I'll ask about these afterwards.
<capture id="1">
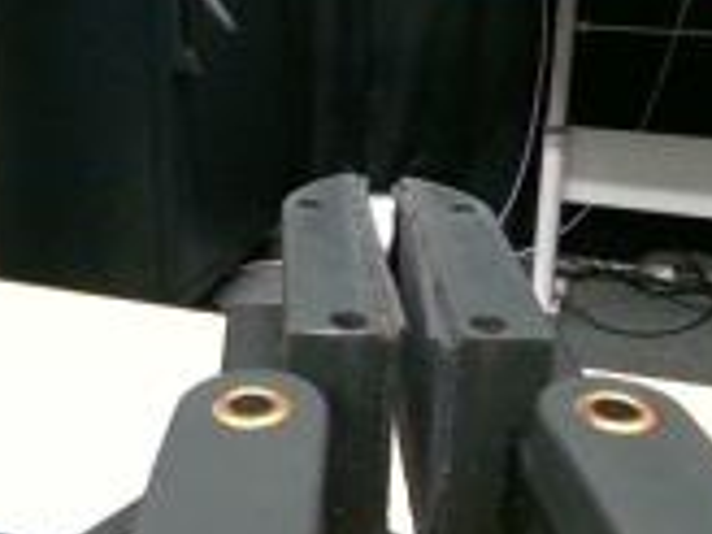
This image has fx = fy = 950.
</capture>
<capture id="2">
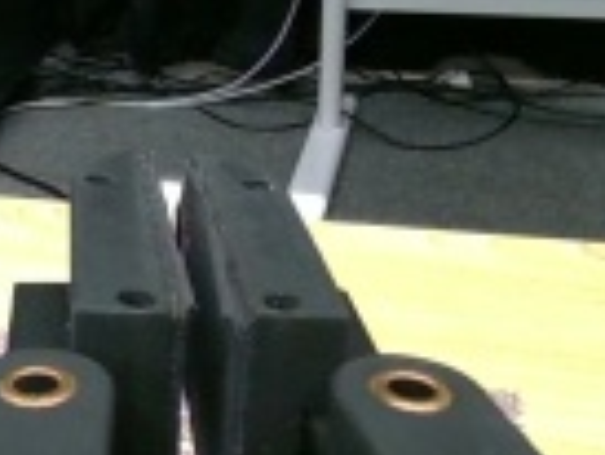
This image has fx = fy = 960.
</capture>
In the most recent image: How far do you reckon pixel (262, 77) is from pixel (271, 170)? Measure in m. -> Roughly 0.34 m.
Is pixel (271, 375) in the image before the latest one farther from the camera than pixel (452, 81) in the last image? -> No.
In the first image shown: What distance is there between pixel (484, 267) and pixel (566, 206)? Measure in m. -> Roughly 1.83 m.
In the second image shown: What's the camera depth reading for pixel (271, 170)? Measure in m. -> Roughly 1.63 m.
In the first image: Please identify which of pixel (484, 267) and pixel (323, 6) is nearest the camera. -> Pixel (484, 267).
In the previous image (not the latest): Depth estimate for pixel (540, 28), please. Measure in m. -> Roughly 1.86 m.
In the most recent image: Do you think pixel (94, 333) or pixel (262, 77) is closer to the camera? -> Pixel (94, 333).
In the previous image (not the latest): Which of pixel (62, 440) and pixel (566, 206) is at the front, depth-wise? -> Pixel (62, 440).
